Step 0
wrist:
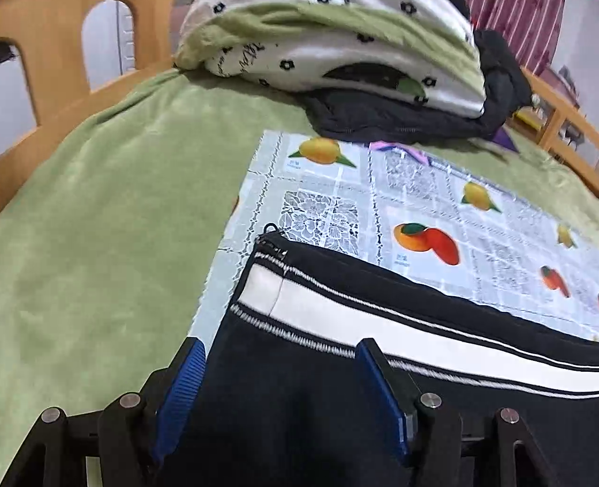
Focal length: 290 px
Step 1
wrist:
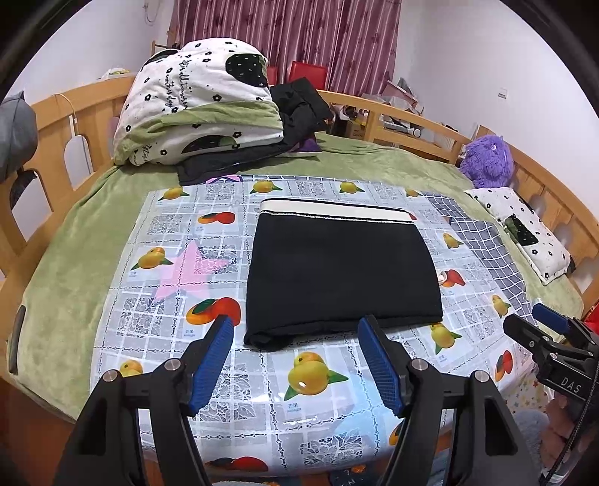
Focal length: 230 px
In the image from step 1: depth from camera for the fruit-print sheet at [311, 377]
10.6 inches
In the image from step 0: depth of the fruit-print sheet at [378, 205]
12.6 inches
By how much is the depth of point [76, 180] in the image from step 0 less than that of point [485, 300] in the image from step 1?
4.9 inches
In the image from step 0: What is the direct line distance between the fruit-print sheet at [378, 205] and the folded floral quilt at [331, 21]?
12.5 inches
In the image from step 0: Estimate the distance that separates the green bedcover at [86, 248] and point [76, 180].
4.9 inches
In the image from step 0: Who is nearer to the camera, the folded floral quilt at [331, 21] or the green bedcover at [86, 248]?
the green bedcover
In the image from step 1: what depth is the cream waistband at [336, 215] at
17.5 inches
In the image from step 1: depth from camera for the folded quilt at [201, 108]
21.2 inches
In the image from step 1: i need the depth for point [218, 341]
3.7 inches
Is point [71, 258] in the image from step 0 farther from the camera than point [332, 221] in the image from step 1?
no
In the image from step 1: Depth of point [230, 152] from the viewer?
25.6 inches
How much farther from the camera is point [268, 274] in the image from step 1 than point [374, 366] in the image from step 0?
10.0 inches
